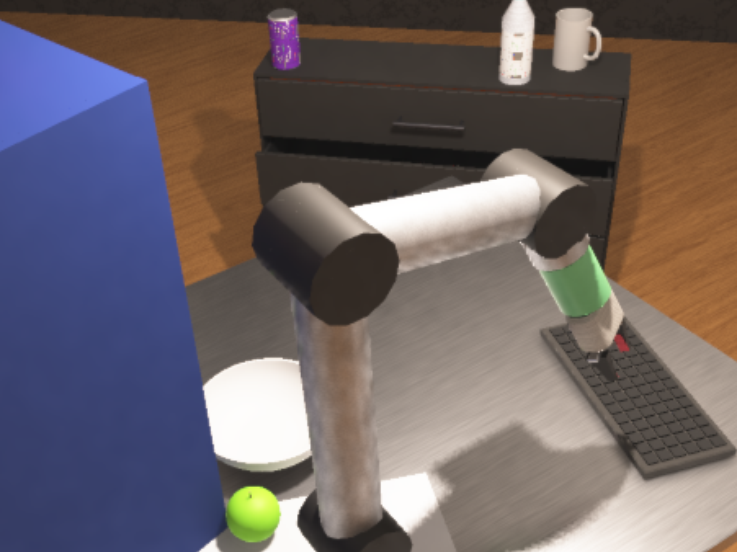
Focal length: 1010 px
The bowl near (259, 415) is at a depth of 1.40 meters.
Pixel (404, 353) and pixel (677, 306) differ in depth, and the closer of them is pixel (404, 353).
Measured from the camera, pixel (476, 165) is 2.44 meters away.
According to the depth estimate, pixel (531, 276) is 1.65 meters from the camera.
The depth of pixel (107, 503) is 1.05 meters.
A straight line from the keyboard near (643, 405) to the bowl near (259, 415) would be 0.52 meters long.
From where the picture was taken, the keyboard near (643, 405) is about 1.38 meters away.
